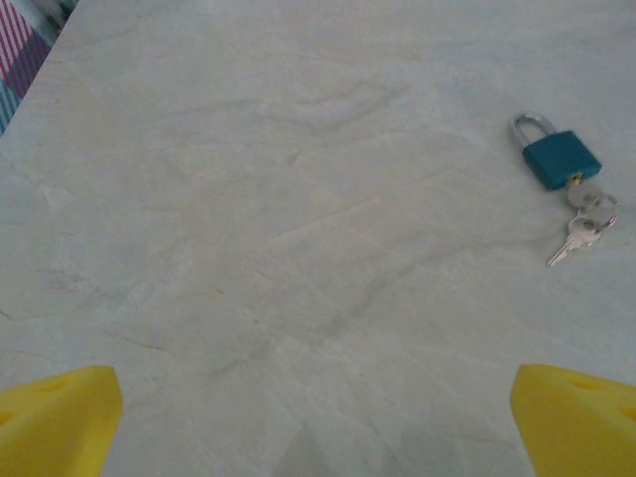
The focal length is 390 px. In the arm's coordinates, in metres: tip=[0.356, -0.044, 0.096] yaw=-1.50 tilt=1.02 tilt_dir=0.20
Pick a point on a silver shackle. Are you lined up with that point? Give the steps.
Silver shackle: at (550, 125)
Spot straight below the gripper: (354, 426)
Error right in the picture ≈ 0.114 m
Error up in the picture ≈ 0.139 m
Picture right, in the arm's axes = (cos(yaw), sin(yaw)) = (cos(-1.50), sin(-1.50)) = (0.071, -0.997)
Picture up, in the arm's axes = (-sin(yaw), cos(yaw)) = (0.997, 0.071)
Move = error right × picture right + error up × picture up = 0.114 × (0.071, -0.997) + 0.139 × (0.997, 0.071) = (0.147, -0.104) m
New position = tip + move = (0.356, -0.044) + (0.147, -0.104) = (0.503, -0.148) m
Distance to move = √(0.147² + (-0.104)²) = 0.180 m
Lined up (within 0.02 m)? 0.180 ≥ 0.02, so no
